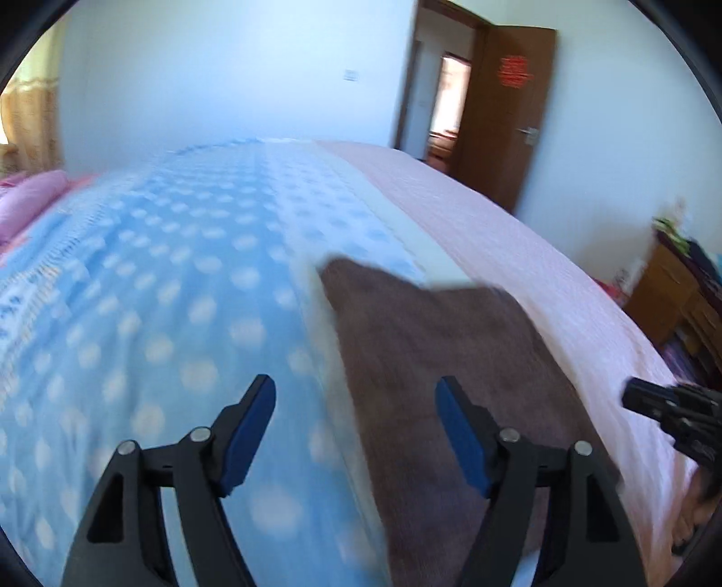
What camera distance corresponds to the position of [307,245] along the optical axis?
0.326 metres

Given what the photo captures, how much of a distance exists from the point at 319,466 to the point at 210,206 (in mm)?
435

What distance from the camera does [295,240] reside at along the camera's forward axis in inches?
13.08

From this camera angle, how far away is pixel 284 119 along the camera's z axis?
154.4 centimetres

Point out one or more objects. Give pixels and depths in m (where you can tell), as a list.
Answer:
- blue dotted sheet (158, 316): 0.223 m
- wooden cabinet (664, 294)
- brown door (501, 113): 1.622 m
- folded brown knitted cloth (442, 352): 0.213 m

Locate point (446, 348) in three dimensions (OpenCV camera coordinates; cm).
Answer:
(7.6, 3.2, 21.7)

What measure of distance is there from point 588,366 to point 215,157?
1.007 meters

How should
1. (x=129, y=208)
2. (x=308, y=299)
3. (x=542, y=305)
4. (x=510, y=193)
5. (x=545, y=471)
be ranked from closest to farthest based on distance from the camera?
1. (x=545, y=471)
2. (x=308, y=299)
3. (x=542, y=305)
4. (x=129, y=208)
5. (x=510, y=193)

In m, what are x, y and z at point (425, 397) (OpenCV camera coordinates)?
(0.050, 0.061, 0.180)

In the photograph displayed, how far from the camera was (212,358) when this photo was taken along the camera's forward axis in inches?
7.87

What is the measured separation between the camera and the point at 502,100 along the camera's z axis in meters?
1.554

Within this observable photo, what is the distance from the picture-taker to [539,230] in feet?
5.788

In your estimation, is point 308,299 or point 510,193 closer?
point 308,299

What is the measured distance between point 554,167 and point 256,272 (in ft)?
7.350

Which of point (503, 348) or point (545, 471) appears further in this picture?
point (503, 348)

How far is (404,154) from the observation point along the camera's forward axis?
0.959m

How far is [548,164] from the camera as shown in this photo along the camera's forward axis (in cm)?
150.0

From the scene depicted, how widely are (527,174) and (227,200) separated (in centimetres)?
219.9
